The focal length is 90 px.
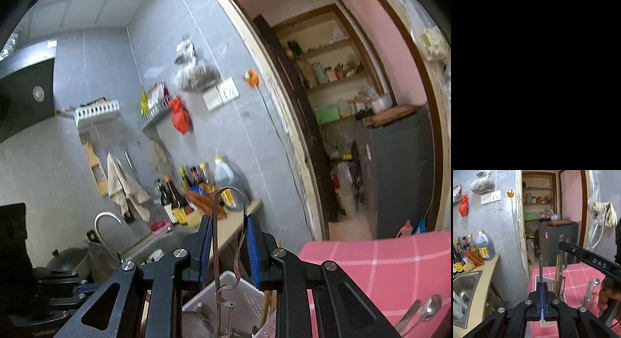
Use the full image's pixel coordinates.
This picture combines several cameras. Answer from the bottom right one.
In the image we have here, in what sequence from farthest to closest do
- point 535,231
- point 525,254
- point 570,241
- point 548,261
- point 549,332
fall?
point 535,231, point 548,261, point 570,241, point 525,254, point 549,332

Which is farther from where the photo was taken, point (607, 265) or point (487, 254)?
point (487, 254)

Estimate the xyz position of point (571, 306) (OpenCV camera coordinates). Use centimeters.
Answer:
(14.5, 21.7, 29.5)

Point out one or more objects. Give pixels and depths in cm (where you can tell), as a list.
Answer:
- white perforated utensil basket (549, 285)
- knife (588, 292): 33.8 cm
- grey cabinet (556, 242)
- thin metal utensil handle (540, 268)
- spoon (594, 283): 37.3 cm
- pink checked table (578, 275): 43.9 cm

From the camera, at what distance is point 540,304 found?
71 millimetres

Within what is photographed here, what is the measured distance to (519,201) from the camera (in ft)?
1.953

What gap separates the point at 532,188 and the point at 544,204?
49.5cm

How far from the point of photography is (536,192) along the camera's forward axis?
64.64 inches

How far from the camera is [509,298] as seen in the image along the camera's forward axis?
3.423 feet

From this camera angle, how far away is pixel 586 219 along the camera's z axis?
2.604ft

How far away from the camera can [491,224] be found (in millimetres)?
618

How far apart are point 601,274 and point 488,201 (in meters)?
0.946

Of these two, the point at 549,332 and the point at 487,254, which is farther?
the point at 487,254

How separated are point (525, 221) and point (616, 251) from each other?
69.50 inches

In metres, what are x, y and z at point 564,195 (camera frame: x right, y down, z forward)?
(0.524, -1.178, 1.395)

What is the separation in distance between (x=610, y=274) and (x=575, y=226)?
1281 millimetres

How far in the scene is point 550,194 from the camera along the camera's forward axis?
1699mm

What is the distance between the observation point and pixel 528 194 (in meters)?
1.590
